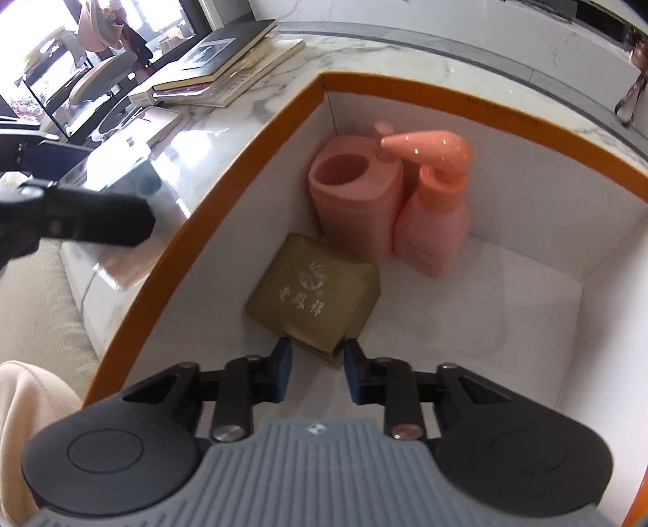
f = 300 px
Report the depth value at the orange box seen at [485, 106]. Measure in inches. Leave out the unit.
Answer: 4.7
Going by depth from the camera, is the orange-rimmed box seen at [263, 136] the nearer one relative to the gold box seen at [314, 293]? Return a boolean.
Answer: true
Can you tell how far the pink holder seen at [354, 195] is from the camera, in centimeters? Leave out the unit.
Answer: 15.9
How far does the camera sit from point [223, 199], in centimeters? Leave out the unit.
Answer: 12.7
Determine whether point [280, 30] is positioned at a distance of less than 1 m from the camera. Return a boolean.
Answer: false
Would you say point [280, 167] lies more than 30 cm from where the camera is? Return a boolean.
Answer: false
